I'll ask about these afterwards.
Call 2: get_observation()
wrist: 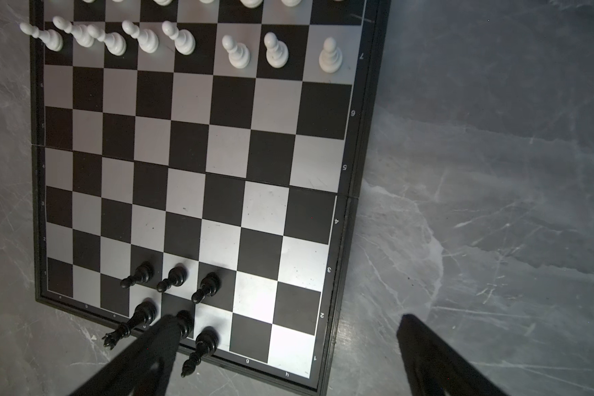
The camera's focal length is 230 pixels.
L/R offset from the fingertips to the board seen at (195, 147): left 3 in
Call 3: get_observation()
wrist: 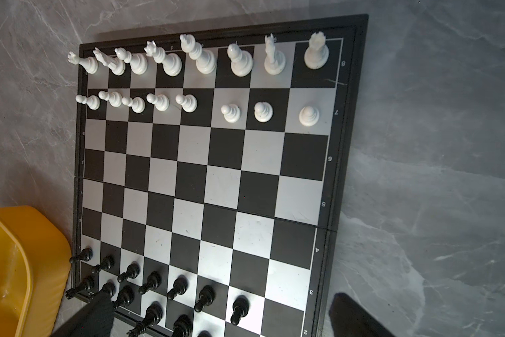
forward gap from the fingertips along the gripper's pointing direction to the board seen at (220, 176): 5 in
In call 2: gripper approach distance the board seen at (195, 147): 5 in
